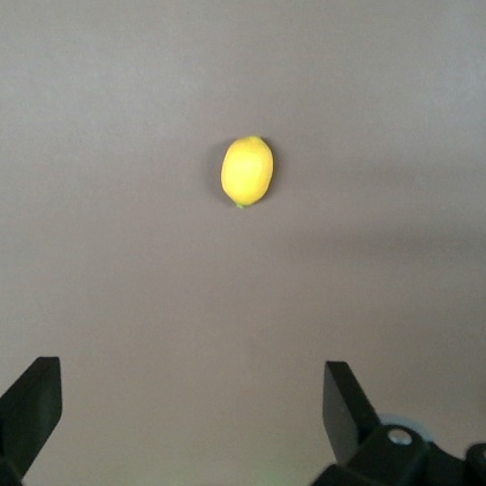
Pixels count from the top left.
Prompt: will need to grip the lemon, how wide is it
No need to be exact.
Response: about 62 mm

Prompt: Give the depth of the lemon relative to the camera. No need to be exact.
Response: about 534 mm

